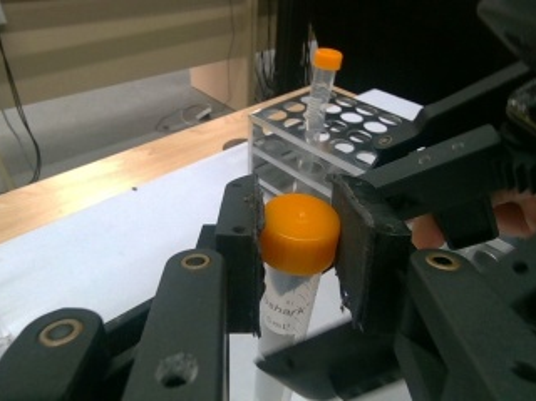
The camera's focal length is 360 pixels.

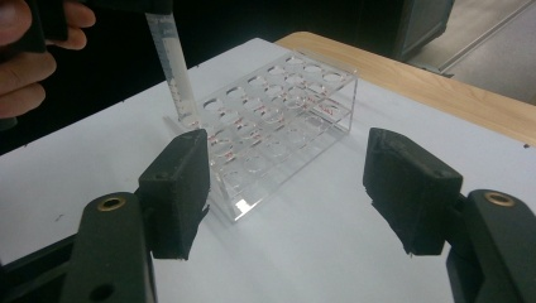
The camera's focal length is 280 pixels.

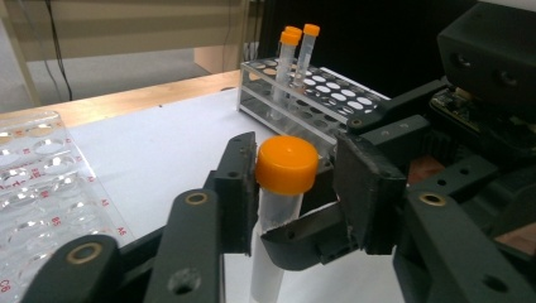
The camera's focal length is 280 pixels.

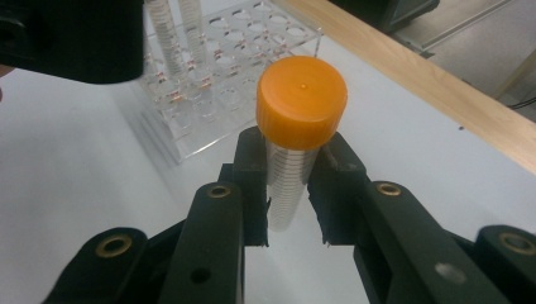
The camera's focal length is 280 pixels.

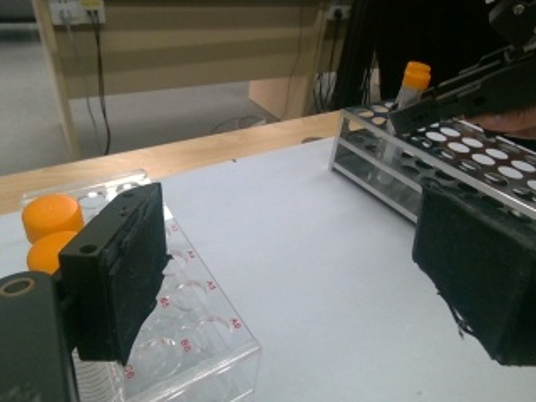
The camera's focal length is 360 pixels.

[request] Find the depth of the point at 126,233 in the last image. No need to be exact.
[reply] Maybe 0.08 meters.
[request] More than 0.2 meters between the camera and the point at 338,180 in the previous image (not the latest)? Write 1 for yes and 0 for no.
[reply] 0
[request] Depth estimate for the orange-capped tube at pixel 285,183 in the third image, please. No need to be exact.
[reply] I'd say 0.09 meters.
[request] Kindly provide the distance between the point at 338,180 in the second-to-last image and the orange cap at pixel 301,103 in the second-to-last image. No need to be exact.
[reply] About 0.03 meters, straight-line.
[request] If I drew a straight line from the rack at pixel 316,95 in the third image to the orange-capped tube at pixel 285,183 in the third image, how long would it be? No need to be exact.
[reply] They're about 0.25 meters apart.
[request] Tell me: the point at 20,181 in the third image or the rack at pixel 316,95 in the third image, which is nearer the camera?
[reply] The point at 20,181 in the third image is in front.
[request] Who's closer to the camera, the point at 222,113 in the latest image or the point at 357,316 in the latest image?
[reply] The point at 357,316 in the latest image sits closer.
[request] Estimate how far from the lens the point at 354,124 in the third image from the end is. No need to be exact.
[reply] Looks like 0.14 meters.
